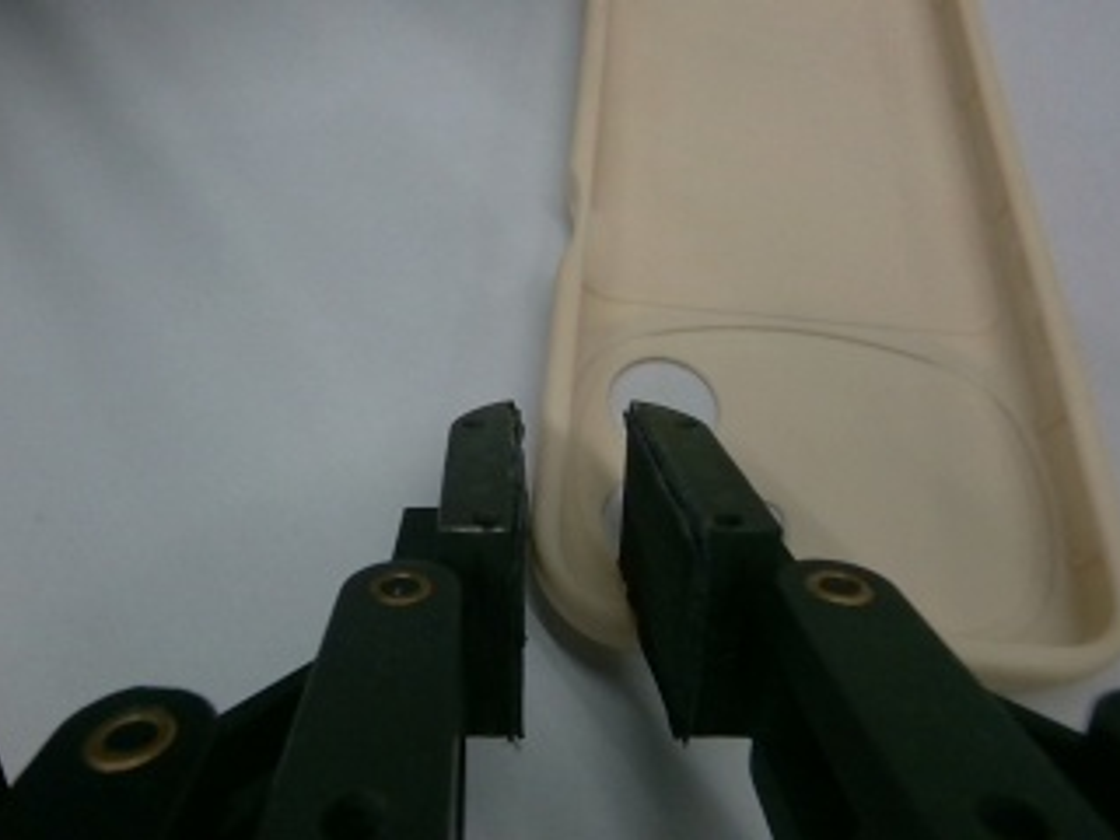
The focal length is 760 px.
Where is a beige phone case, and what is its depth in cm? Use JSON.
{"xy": [810, 260], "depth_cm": 12.6}
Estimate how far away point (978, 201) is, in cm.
13.6
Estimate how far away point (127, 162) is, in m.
0.150
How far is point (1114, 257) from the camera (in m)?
0.138
